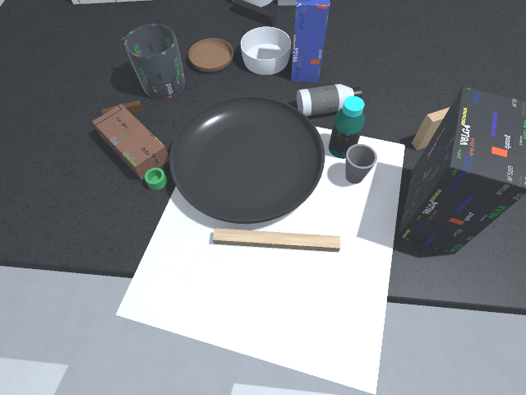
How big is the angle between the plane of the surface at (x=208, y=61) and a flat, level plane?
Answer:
Approximately 0°
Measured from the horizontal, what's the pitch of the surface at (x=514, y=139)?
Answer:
Approximately 0°
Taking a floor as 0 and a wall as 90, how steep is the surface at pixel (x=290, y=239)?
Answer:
Approximately 0°
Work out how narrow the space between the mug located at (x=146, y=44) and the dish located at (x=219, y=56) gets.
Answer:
Approximately 25 mm
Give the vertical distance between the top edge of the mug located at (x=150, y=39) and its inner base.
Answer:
Approximately 96 mm
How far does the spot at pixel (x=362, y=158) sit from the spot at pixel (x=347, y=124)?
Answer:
Approximately 64 mm
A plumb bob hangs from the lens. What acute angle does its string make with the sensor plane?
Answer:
Approximately 60°
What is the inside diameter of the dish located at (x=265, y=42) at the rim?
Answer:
Approximately 95 mm
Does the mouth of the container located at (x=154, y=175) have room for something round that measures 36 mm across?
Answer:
No
